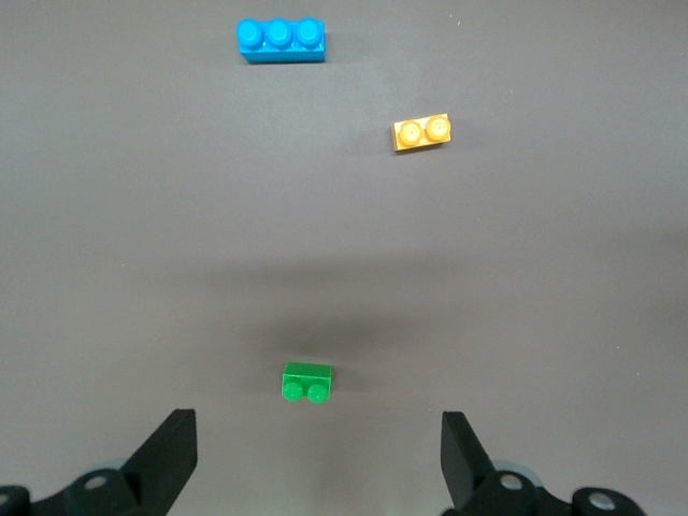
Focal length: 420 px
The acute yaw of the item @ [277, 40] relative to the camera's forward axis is 87 degrees.
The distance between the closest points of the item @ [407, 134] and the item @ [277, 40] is 10.7cm.
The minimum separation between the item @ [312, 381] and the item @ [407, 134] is 29.5cm.
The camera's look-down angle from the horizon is 78 degrees.
